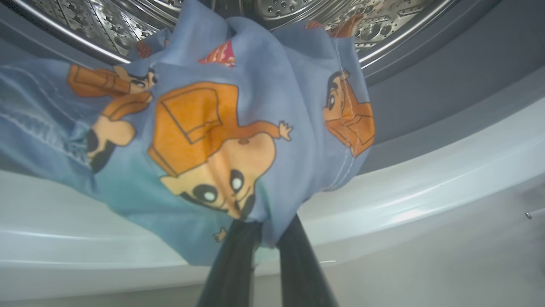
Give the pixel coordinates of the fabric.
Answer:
(213, 128)

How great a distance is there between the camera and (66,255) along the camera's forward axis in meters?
0.134

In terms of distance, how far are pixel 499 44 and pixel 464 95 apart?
0.029m

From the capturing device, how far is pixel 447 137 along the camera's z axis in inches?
4.61

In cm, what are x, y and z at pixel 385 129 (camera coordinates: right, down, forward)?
(6.6, -2.0, 12.0)

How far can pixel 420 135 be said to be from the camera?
113mm

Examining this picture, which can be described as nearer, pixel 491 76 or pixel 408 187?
pixel 491 76

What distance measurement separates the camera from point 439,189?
16.7 centimetres

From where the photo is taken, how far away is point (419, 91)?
12.2 cm

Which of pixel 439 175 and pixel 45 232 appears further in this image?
pixel 439 175

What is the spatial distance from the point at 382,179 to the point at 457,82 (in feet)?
0.253

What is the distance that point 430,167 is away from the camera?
15.4 cm

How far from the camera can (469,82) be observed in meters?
0.104

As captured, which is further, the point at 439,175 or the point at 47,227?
the point at 439,175

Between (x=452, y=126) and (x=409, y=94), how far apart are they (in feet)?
0.098

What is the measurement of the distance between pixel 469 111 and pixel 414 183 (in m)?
0.080

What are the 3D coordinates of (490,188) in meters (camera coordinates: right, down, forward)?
(0.172, 0.019, 0.157)

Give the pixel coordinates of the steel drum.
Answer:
(298, 9)

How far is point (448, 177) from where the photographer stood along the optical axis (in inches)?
6.36
